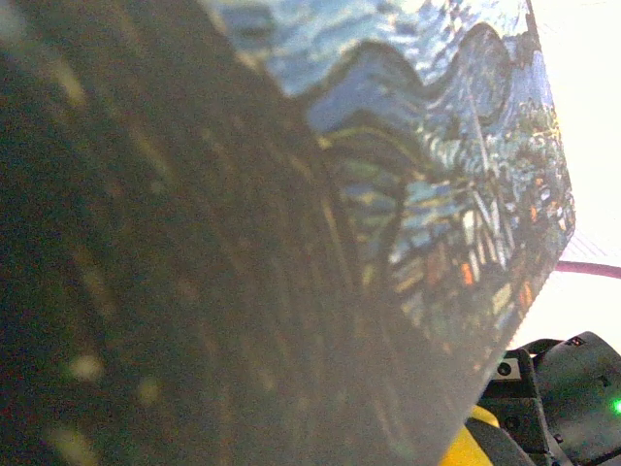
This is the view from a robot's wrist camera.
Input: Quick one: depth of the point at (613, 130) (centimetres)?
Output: 54.8 cm
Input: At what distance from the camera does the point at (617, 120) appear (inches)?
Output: 21.6 in
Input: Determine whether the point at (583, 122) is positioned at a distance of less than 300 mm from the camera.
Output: no
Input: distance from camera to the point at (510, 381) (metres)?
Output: 0.167 m
